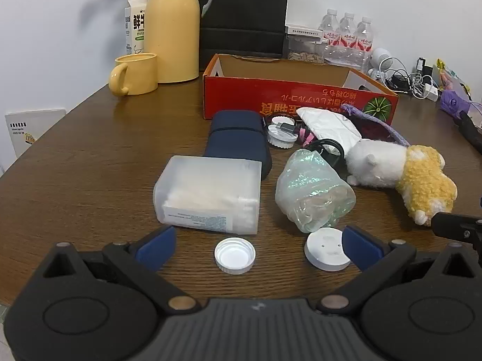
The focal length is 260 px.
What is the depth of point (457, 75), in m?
0.861
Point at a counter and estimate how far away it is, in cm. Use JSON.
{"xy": [86, 146], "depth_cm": 30.8}
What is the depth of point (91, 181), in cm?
24.7
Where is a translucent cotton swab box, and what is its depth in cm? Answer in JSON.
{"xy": [210, 195], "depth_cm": 19.4}
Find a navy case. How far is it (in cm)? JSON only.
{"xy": [238, 142], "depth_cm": 28.5}
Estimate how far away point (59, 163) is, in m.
0.268
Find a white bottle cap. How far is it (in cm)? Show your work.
Location: (235, 254)
Opposite edges: (214, 256), (256, 256)
Apparent size = 256 - 214 = 42 px
True size: about 3.0 cm
Depth = focal length * true size / apparent size = 260 * 3.0 / 42 = 18.6 cm
